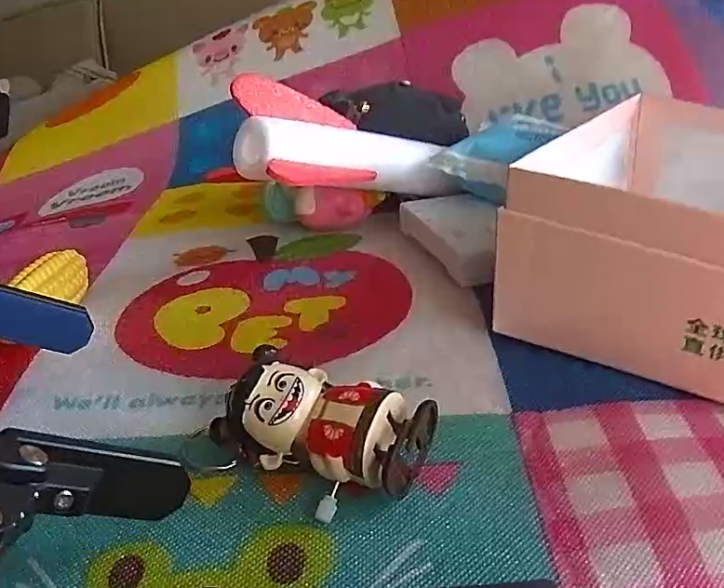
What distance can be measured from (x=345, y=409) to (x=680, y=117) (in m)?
0.297

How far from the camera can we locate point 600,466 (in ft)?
0.663

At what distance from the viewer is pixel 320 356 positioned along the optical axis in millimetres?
273

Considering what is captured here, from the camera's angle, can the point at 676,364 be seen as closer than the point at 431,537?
No

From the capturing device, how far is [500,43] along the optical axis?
1.601 ft

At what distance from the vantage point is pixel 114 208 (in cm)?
48.0

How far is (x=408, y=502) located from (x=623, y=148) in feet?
0.857

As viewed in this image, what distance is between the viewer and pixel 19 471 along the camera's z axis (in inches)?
5.18

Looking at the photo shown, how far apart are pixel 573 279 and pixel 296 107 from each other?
0.508 ft

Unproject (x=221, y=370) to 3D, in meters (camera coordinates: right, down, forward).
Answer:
(-0.055, 0.029, 0.268)

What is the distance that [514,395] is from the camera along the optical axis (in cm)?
24.0

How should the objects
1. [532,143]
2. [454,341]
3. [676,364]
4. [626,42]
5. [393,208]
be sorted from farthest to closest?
[626,42] → [393,208] → [532,143] → [454,341] → [676,364]

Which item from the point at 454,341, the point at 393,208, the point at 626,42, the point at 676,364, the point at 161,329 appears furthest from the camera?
the point at 626,42

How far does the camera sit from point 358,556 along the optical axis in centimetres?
17.8

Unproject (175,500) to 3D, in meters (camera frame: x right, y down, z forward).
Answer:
(-0.051, 0.054, 0.176)

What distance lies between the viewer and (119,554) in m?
0.183

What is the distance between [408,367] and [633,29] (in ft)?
1.125

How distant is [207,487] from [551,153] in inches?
7.28

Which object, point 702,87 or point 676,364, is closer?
point 676,364

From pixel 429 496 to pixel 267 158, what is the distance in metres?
0.166

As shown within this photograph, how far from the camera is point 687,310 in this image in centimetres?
21.9

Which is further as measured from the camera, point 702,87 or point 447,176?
point 702,87

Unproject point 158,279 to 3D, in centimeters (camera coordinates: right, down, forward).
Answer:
(-10.5, -1.0, 35.2)
